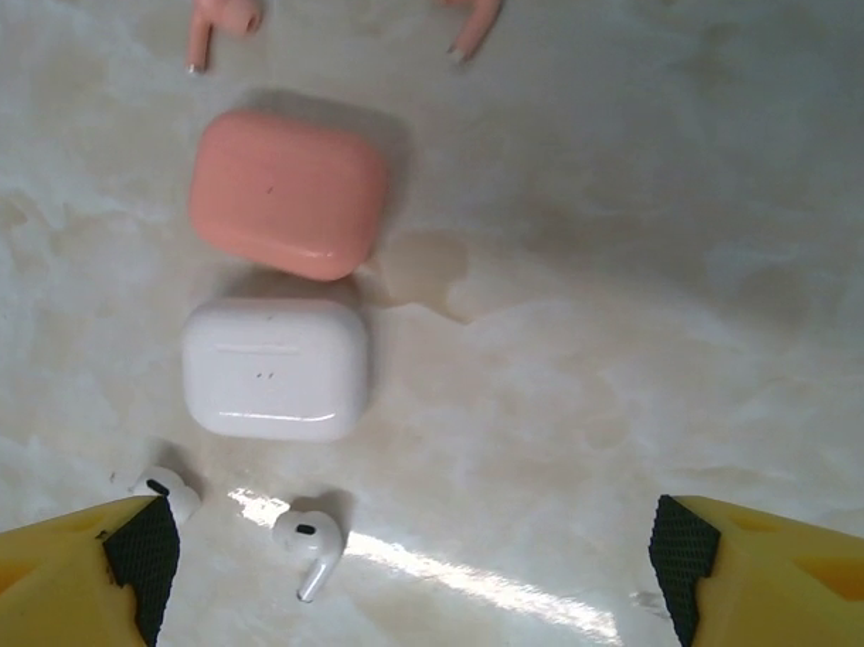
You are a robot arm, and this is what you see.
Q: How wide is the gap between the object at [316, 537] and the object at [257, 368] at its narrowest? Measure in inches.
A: 1 inch.
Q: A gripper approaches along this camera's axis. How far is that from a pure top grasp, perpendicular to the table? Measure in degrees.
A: 9 degrees.
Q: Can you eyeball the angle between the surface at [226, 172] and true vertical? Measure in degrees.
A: 85 degrees.
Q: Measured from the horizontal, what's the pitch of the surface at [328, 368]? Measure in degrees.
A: 19 degrees.
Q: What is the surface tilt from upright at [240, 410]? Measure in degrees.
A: 84 degrees.
